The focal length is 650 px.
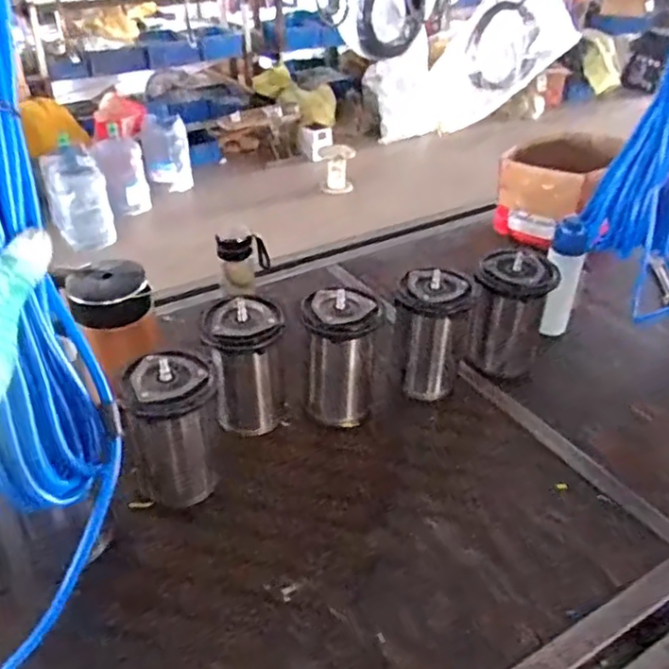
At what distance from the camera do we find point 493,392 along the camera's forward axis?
118.4cm

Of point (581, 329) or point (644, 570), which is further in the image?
point (581, 329)

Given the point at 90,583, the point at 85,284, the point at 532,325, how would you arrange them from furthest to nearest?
the point at 532,325 > the point at 85,284 > the point at 90,583

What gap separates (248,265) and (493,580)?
737 millimetres

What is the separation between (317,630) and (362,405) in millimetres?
416

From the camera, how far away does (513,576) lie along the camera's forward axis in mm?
915

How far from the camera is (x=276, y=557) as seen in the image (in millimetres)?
932

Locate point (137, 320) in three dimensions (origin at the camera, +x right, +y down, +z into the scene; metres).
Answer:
(-0.334, -0.023, 1.075)

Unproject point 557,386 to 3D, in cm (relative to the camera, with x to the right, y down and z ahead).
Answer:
(41.3, 9.8, 122.5)

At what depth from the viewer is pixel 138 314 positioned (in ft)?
3.52

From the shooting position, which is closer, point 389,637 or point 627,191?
point 389,637

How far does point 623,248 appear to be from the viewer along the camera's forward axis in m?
1.03

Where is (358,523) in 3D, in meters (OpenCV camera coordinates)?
(0.034, 0.275, 0.943)

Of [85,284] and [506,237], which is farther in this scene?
[506,237]

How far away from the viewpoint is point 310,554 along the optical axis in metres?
0.93

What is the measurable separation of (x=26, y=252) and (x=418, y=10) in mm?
855

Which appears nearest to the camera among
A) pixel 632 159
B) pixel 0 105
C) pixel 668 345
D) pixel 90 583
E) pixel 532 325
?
pixel 0 105

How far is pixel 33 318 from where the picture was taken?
388 mm

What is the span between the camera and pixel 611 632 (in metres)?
0.85

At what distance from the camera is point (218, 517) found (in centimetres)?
95.1

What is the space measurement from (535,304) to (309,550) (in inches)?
22.28

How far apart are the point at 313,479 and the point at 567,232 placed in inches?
25.98

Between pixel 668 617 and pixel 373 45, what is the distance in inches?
37.58
